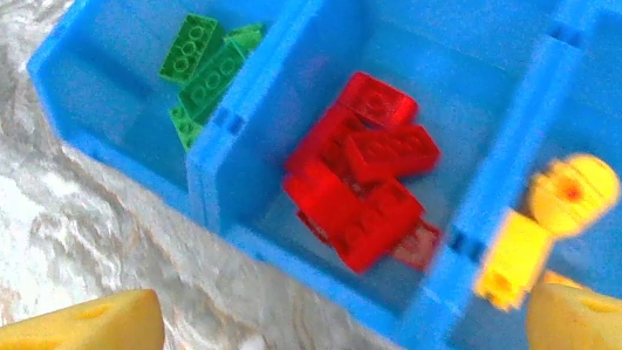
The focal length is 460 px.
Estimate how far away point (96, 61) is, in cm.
34.5
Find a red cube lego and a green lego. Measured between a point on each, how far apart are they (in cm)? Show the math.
Red cube lego: at (387, 217), depth ≈ 30.8 cm
Green lego: at (199, 41), depth ≈ 40.1 cm
Offset in the image plane ≈ 20.7 cm
Depth offset = 40.1 − 30.8 = 9.3 cm
Distance = √(offset in the image plane² + depth offset²) = √(20.7² + 9.3²) = 22.7 cm
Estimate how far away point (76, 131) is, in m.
0.35
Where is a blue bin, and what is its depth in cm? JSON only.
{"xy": [530, 66], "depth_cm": 26.0}
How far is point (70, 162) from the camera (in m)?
0.41
